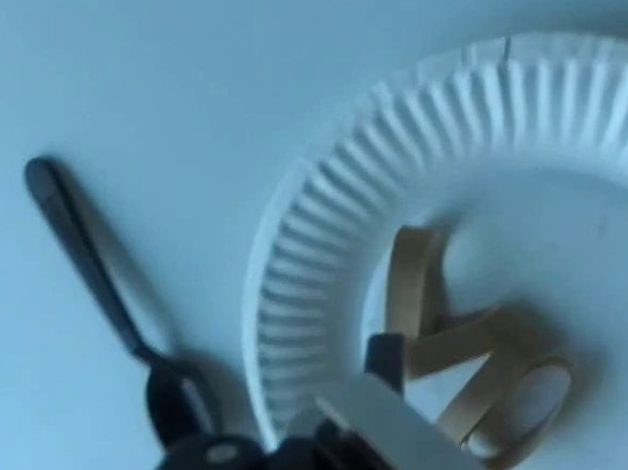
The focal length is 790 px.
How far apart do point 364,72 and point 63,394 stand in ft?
0.687

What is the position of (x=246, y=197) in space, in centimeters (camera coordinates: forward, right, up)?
(32.5, -2.6, 1.5)

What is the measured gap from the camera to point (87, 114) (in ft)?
1.133

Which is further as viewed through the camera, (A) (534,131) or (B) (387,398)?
(A) (534,131)

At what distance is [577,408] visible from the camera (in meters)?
0.286

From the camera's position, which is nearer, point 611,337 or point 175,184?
point 611,337

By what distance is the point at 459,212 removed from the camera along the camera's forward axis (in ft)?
0.947

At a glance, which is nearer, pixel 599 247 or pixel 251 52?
pixel 599 247

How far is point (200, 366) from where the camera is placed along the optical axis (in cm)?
35.0

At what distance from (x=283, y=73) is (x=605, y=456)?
0.191 meters

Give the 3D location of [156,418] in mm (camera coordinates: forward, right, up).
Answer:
(354, -68, -81)

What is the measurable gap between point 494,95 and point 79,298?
208 mm

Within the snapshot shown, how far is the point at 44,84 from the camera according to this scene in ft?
1.149

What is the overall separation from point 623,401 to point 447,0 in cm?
16.0

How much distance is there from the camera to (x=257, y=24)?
308 millimetres

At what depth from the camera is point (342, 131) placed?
28.4cm

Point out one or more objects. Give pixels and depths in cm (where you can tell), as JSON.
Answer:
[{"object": "white paper plate", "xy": [515, 99], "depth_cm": 26.5}, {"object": "black spoon", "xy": [89, 250], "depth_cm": 35.3}, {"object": "loose rubber band", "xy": [465, 341]}]

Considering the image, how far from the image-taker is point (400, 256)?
276 mm
